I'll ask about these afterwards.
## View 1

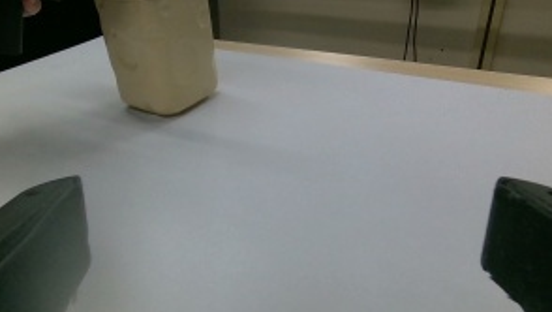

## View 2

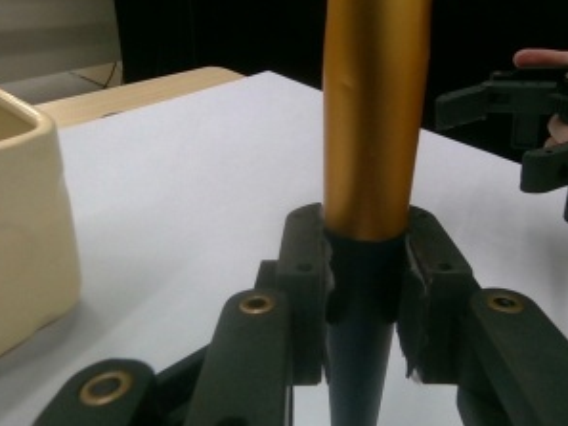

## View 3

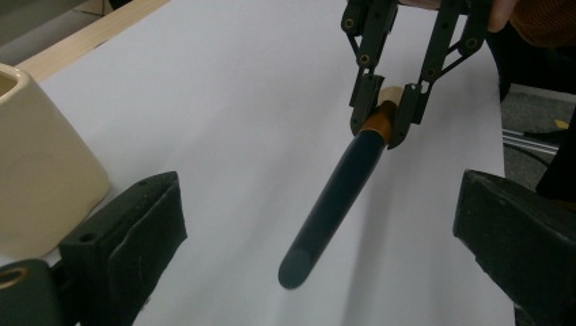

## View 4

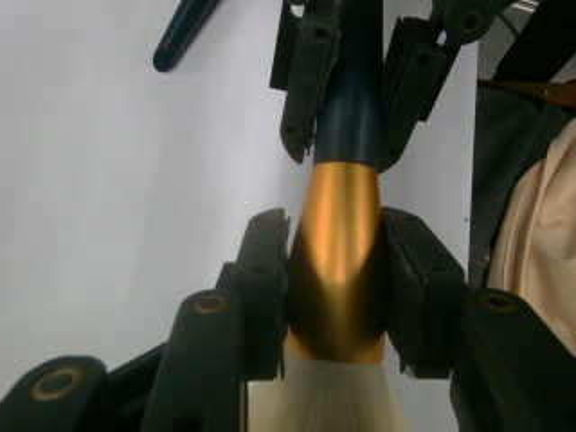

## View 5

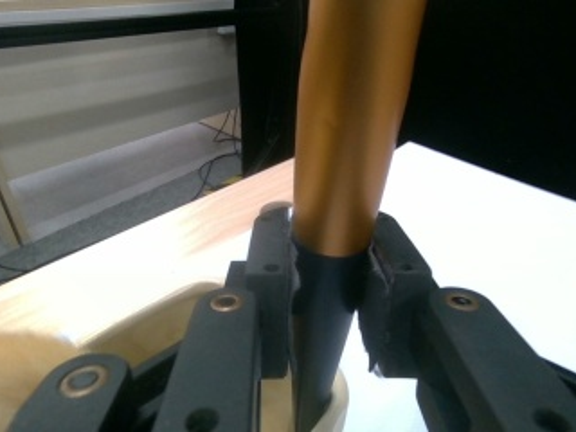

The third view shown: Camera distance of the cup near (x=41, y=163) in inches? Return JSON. {"value_in": 7.1}
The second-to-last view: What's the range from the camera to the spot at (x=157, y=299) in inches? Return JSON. {"value_in": 6.5}
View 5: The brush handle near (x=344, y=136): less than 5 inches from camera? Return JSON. {"value": true}
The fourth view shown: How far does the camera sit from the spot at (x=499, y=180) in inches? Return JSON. {"value_in": 10.9}
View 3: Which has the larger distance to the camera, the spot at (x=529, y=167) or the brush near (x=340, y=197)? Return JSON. {"value": "spot at (x=529, y=167)"}
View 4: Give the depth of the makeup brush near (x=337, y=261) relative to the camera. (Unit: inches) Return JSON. {"value_in": 3.0}
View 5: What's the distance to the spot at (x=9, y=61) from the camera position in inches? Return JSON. {"value_in": 41.6}
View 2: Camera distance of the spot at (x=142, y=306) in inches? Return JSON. {"value_in": 9.7}
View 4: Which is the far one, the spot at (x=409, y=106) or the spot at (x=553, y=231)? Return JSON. {"value": "spot at (x=553, y=231)"}
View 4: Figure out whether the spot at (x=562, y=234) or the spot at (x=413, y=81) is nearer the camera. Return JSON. {"value": "spot at (x=413, y=81)"}
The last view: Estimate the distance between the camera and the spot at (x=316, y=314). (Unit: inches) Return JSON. {"value_in": 3.6}
